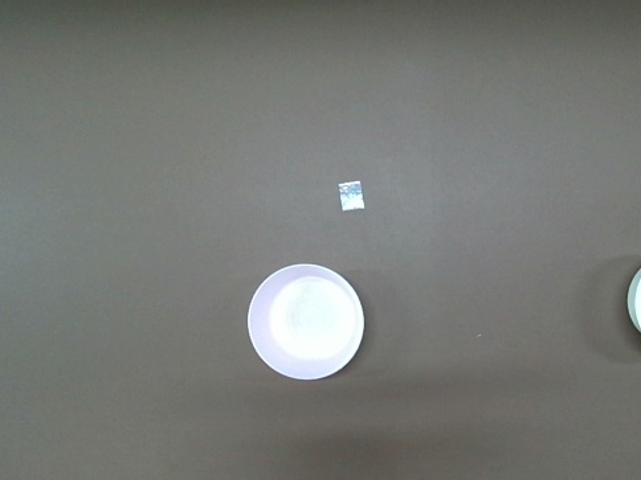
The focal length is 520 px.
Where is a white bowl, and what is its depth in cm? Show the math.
Position in the image: (305, 312)
Endpoints: (248, 321), (363, 321)
Size in pixels = 363 - 248 = 115 px
True size ≈ 12.2 cm
Depth = focal length * true size / size in pixels = 520 * 12.2 / 115 = 55.2 cm
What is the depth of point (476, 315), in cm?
56.5
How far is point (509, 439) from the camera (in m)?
0.572
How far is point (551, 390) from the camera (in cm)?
56.8
